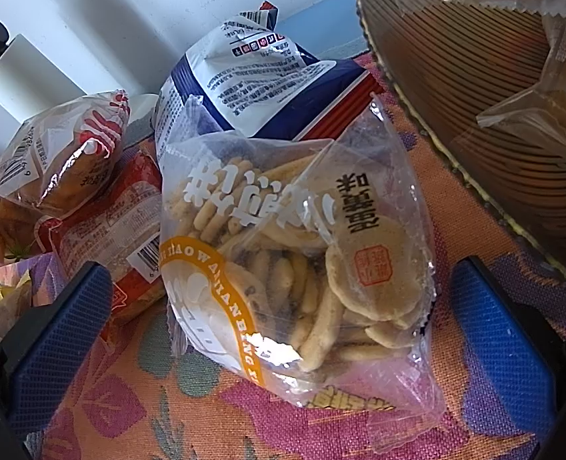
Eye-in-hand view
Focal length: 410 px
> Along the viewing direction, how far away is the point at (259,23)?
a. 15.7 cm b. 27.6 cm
a
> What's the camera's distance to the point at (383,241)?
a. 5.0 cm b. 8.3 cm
b
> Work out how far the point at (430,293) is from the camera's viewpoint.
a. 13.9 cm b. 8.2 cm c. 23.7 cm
b
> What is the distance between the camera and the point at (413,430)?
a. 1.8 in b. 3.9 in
b
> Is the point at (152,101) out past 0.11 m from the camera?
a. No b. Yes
b
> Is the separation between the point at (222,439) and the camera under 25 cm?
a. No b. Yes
b
